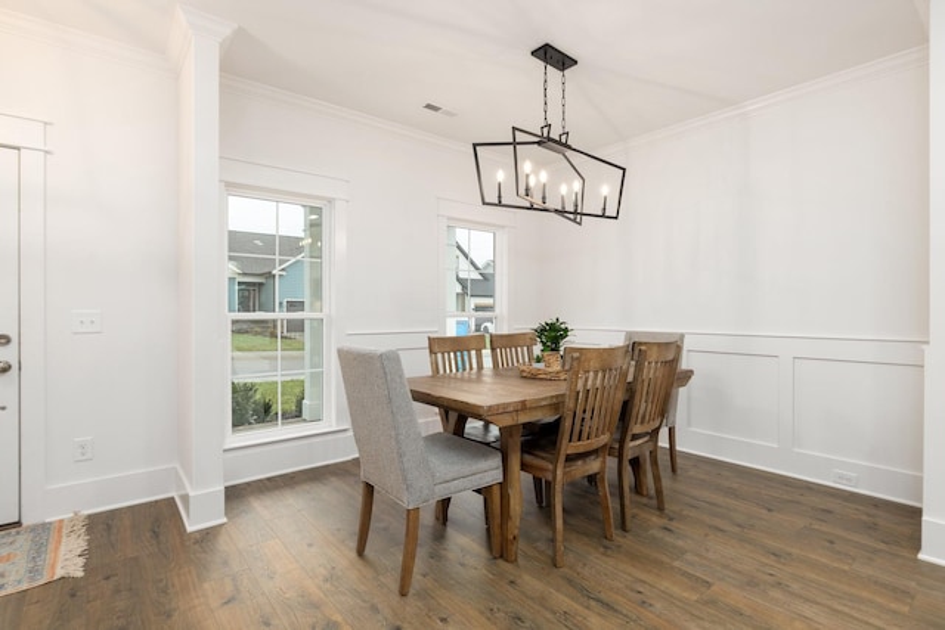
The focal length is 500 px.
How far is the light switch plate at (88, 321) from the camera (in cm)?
280.5
